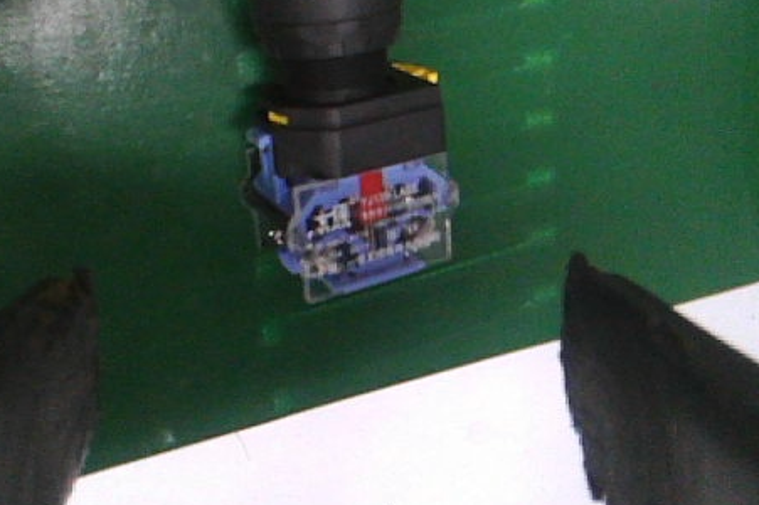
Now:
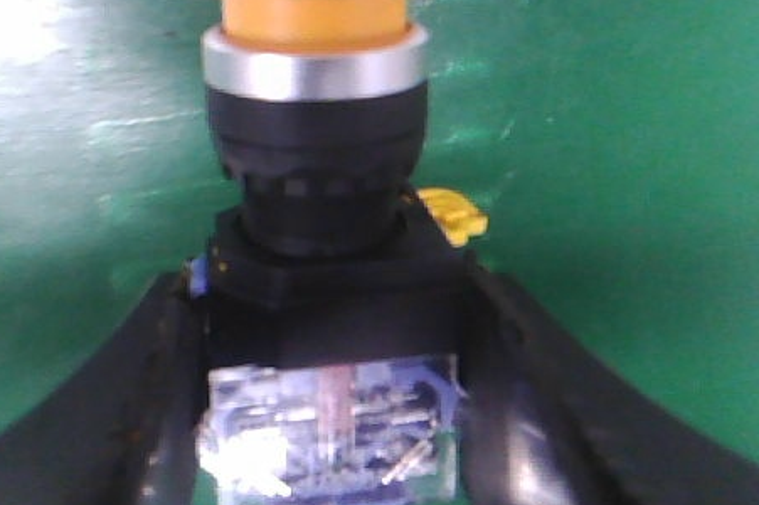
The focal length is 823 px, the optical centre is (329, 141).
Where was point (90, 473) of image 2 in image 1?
on the gripper
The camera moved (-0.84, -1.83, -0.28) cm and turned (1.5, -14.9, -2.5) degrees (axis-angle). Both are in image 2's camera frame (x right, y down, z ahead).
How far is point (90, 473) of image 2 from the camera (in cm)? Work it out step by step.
Same point in image 1: it moves with the camera, so can't triangulate
Depth by eye ≈ 7.2 cm
